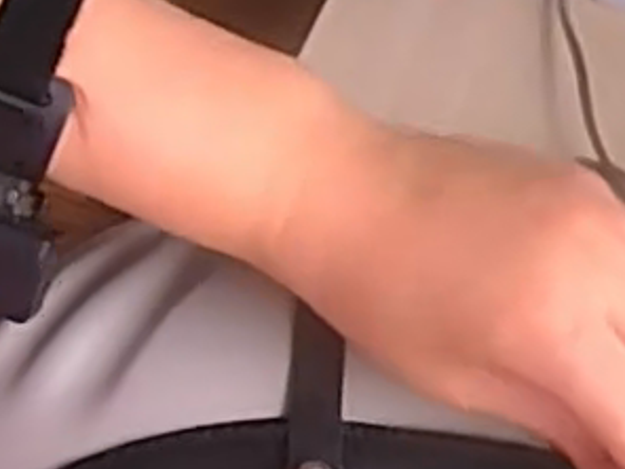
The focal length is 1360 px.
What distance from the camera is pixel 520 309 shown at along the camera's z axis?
0.345 meters

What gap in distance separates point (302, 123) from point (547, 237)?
0.073 metres

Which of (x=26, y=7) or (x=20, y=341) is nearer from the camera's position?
(x=26, y=7)

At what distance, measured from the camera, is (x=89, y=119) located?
365 mm

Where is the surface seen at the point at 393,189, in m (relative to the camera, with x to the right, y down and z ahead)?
(0.022, -0.012, 0.375)

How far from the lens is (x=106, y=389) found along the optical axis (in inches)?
17.45

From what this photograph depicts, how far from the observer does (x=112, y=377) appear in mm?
445

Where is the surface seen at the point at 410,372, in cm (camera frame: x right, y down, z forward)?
(2.7, 3.9, 39.1)

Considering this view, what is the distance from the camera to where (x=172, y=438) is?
0.426 m

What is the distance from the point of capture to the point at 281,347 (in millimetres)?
436

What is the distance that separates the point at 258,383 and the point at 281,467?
28 mm

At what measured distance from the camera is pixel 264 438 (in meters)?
0.419

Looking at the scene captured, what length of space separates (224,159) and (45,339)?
128 mm

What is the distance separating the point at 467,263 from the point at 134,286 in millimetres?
151

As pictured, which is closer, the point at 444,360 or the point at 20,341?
the point at 444,360

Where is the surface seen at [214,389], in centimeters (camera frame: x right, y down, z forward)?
(-3.1, 4.9, 43.0)

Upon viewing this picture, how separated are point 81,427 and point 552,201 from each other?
0.572 feet

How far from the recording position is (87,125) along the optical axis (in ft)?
1.199

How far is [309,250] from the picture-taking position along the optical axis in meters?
0.382

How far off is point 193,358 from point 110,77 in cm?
11.2

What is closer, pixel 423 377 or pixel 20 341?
pixel 423 377
